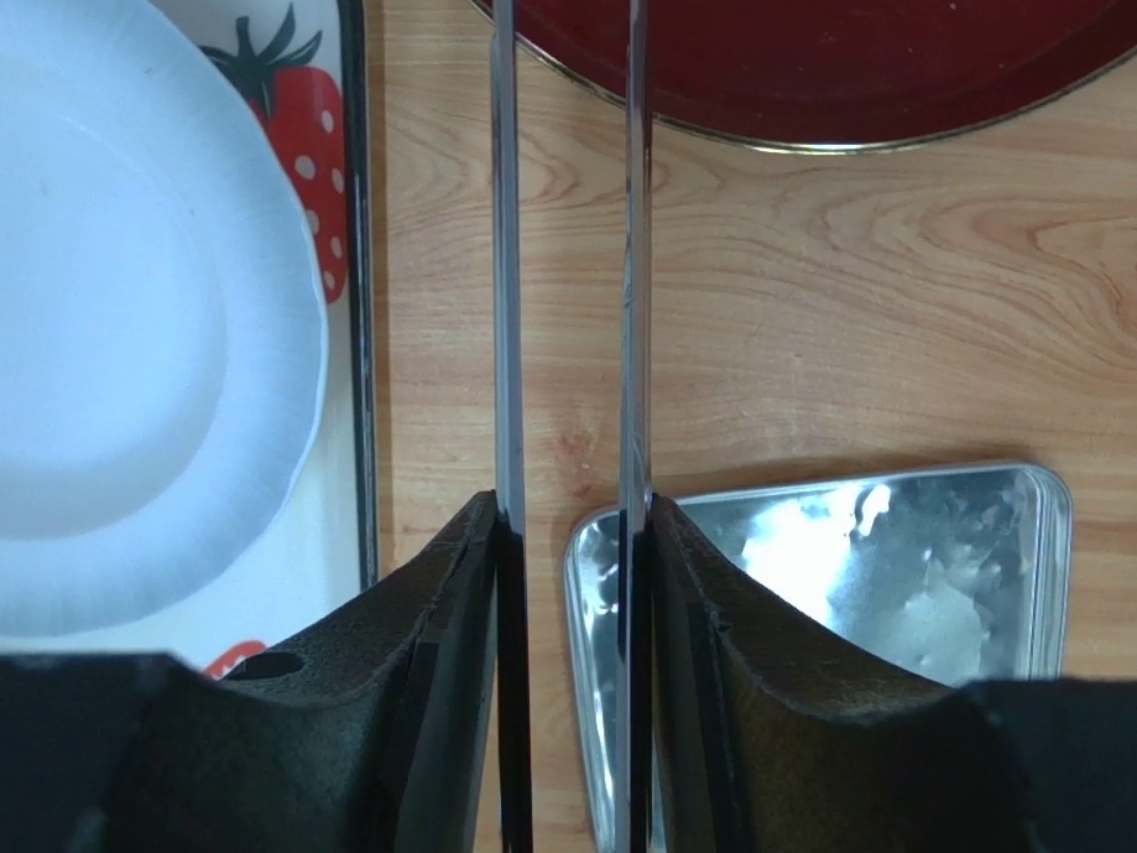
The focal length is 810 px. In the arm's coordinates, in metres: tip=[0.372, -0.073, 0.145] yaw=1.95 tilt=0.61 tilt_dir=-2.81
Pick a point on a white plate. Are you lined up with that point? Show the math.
White plate: at (52, 347)
Spot straight below the gripper: (565, 366)
Error right in the image ≈ -0.168 m
Error up in the image ≈ 0.009 m
Image right, in the arm's axes = (cos(yaw), sin(yaw)) = (cos(1.95), sin(1.95)) = (-0.370, 0.929)
Image up, in the arm's axes = (-sin(yaw), cos(yaw)) = (-0.929, -0.370)
Move = error right · image right + error up · image up = -0.168 · (-0.370, 0.929) + 0.009 · (-0.929, -0.370) = (0.054, -0.159) m
Goal = tip + move = (0.372, -0.073) + (0.054, -0.159) = (0.426, -0.232) m
Length of the move = √(0.054² + (-0.159)²) = 0.168 m
Lined up (within 0.02 m)? 0.168 ≥ 0.02, so no
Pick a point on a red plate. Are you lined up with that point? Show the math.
Red plate: at (817, 56)
Spot straight below the gripper: (565, 366)
Error right in the image ≈ 0.077 m
Error up in the image ≈ 0.099 m
Image right, in the arm's axes = (cos(yaw), sin(yaw)) = (cos(1.95), sin(1.95)) = (-0.370, 0.929)
Image up, in the arm's axes = (-sin(yaw), cos(yaw)) = (-0.929, -0.370)
Move = error right · image right + error up · image up = 0.077 · (-0.370, 0.929) + 0.099 · (-0.929, -0.370) = (-0.120, 0.035) m
Goal = tip + move = (0.372, -0.073) + (-0.120, 0.035) = (0.252, -0.038) m
Length of the move = √((-0.120)² + 0.035²) = 0.125 m
Lined up (within 0.02 m)? 0.125 ≥ 0.02, so no
